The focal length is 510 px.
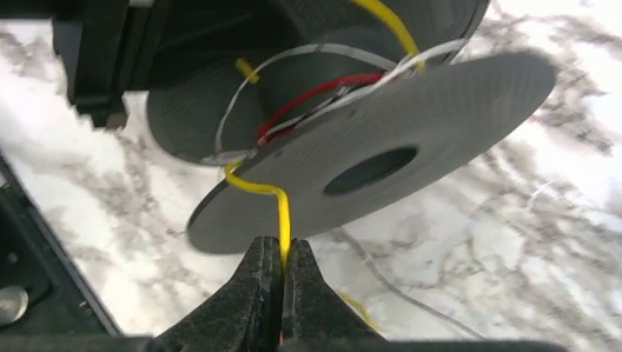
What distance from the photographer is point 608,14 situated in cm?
45.6

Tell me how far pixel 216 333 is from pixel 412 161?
0.546 ft

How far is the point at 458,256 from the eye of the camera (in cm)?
38.3

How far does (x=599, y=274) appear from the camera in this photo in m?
0.370

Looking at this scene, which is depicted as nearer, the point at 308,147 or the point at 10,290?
the point at 308,147

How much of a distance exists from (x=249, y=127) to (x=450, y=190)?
0.684 ft

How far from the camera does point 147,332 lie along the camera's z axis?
377 mm

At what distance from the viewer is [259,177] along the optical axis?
19.0cm

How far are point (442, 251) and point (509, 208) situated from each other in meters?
0.063

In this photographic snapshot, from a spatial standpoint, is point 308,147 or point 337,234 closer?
point 308,147

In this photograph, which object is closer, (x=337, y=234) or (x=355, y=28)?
(x=355, y=28)

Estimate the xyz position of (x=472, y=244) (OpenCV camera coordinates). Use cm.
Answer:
(12.2, 5.2, 38.6)

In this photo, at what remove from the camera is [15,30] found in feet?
1.635

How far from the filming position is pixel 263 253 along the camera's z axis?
0.416 feet

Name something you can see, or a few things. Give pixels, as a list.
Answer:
- yellow cable (284,220)

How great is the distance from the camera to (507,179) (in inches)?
15.88

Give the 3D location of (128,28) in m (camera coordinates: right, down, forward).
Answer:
(-0.052, -0.042, 0.146)

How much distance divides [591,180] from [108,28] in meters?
0.381
